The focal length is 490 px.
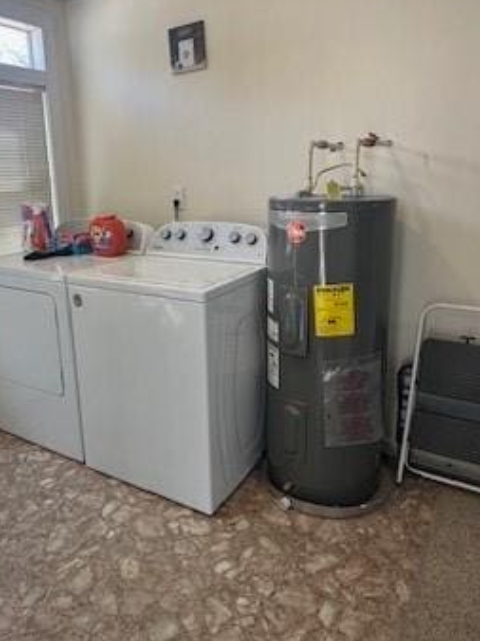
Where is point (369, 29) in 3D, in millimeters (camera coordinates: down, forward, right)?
(-1299, 2087, 571)

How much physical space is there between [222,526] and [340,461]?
55 cm

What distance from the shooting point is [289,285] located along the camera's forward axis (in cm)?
195

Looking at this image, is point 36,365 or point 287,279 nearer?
point 287,279

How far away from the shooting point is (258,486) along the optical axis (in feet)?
7.68

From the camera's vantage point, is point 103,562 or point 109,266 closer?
point 103,562

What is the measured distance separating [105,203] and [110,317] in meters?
1.34

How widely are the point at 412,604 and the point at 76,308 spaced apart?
1714 mm

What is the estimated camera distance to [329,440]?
207 cm

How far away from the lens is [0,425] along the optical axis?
9.19 feet

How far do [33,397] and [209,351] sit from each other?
119 centimetres

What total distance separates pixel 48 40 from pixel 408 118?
2.24 metres

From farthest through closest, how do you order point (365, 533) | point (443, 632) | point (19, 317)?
point (19, 317), point (365, 533), point (443, 632)

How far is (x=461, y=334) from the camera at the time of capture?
88.5 inches

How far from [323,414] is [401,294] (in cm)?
71

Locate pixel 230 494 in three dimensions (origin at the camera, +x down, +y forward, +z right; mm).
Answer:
(761, 2250, -46)

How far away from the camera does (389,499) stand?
224 cm

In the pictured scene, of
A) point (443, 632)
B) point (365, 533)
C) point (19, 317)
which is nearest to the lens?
point (443, 632)

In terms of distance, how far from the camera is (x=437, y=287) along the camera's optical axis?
2.23 m

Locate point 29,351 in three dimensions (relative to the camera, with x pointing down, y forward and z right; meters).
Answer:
(0.15, 2.45, -1.07)

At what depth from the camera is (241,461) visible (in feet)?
7.58

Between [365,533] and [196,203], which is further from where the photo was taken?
[196,203]

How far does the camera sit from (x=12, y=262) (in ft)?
8.23
